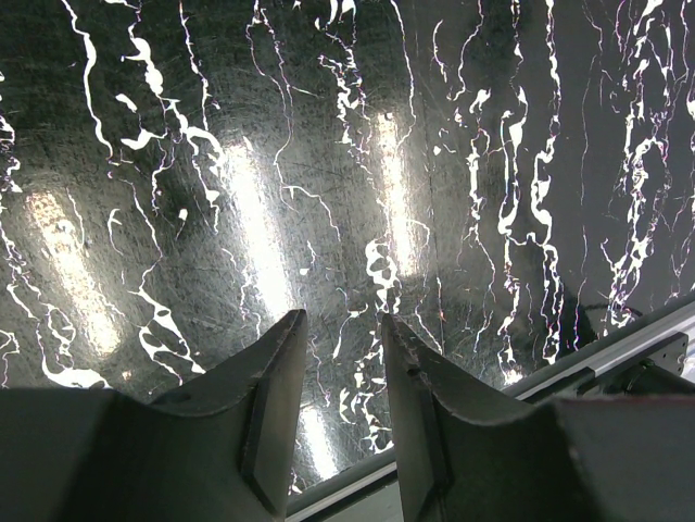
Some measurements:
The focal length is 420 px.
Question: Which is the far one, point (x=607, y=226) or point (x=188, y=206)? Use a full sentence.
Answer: In terms of distance to the camera, between point (x=607, y=226) and point (x=188, y=206) the larger belongs to point (x=607, y=226).

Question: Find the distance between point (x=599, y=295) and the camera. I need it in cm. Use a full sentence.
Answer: From the viewpoint of this photo, point (x=599, y=295) is 46 cm away.

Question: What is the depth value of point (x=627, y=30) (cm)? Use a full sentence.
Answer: Looking through the camera, point (x=627, y=30) is about 37 cm away.

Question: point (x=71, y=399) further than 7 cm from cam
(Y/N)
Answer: N

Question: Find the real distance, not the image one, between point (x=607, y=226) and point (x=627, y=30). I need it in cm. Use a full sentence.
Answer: distance from point (x=607, y=226) to point (x=627, y=30) is roughly 18 cm

